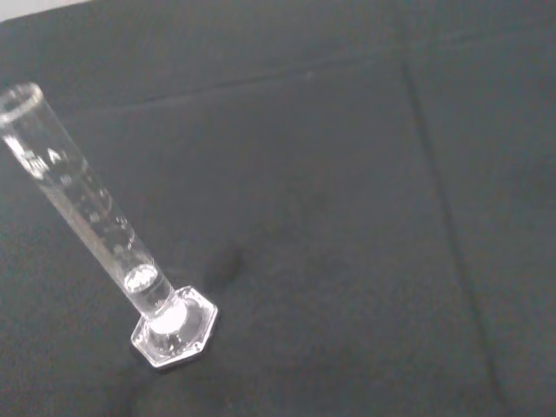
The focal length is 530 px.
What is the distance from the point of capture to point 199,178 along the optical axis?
0.493 m

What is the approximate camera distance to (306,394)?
32.4cm

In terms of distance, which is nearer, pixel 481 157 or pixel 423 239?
pixel 423 239

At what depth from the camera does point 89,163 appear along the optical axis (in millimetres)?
552

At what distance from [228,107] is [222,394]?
32.1 centimetres

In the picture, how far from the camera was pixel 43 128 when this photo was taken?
25.0cm

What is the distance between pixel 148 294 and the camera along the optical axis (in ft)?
1.104

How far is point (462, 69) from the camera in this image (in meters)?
0.515

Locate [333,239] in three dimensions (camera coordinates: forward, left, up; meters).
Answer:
(0.404, -0.040, -0.023)

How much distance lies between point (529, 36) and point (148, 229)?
41.1 centimetres

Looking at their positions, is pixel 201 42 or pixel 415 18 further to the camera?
pixel 201 42

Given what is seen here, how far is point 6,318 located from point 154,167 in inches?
7.28

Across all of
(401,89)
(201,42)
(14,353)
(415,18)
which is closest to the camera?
(14,353)

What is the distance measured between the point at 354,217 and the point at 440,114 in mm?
140

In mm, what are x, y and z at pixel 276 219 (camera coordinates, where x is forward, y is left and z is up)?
(432, 3, -8)

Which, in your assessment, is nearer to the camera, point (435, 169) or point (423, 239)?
point (423, 239)

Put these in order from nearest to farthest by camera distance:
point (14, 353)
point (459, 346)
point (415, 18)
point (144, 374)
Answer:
point (459, 346)
point (144, 374)
point (14, 353)
point (415, 18)

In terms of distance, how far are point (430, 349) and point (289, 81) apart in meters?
0.342

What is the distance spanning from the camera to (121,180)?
0.519m

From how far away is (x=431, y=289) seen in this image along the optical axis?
35.5cm

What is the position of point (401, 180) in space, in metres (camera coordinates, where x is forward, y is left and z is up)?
(0.431, -0.099, 0.024)

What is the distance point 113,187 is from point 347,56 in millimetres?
282

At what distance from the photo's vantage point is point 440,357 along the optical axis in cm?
32.1
